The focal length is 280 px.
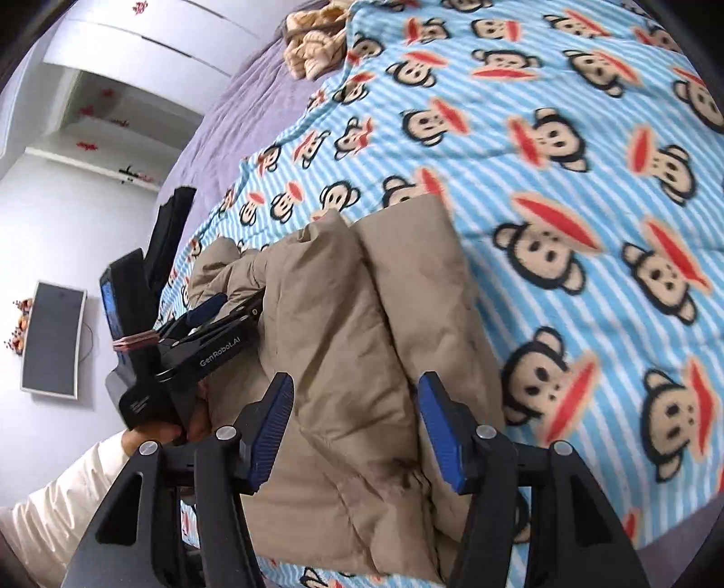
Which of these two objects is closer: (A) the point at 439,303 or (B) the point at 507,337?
(A) the point at 439,303

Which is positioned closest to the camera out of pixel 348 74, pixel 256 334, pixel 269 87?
pixel 256 334

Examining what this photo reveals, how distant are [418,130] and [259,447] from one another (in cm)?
30.4

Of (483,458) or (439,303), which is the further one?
(439,303)

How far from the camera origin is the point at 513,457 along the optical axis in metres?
0.06

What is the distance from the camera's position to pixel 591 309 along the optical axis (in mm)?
135

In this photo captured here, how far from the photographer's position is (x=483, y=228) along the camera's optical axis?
0.20 meters

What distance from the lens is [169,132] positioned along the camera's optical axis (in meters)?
2.63

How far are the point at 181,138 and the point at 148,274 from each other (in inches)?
140.86

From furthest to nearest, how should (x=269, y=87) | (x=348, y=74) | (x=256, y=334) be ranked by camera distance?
(x=269, y=87), (x=348, y=74), (x=256, y=334)

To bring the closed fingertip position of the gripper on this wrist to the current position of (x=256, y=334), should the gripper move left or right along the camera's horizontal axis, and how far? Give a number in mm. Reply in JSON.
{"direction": "left", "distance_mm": 78}

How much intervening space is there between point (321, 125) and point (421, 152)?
0.24 meters

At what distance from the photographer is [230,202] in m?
0.51

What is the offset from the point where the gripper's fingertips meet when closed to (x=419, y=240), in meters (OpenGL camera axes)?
(0.036, 0.076, -0.023)

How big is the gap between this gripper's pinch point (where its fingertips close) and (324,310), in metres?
0.05

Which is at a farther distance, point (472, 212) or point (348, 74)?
point (348, 74)

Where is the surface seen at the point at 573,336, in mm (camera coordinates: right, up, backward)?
(145, -18, -141)

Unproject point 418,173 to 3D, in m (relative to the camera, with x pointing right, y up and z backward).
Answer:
(0.061, 0.131, -0.242)

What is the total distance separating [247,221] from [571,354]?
0.49 m

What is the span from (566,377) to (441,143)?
23.2 centimetres

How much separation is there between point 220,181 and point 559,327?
29.51 inches

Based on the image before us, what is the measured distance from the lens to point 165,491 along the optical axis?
5.3 centimetres

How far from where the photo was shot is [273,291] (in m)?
0.18

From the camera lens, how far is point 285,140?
43.1 cm

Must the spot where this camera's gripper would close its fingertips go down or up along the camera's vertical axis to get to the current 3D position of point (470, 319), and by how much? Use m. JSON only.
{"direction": "up", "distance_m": 0.031}

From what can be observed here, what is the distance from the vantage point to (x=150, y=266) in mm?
732

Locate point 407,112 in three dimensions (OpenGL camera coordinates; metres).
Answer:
(0.061, 0.224, -0.256)
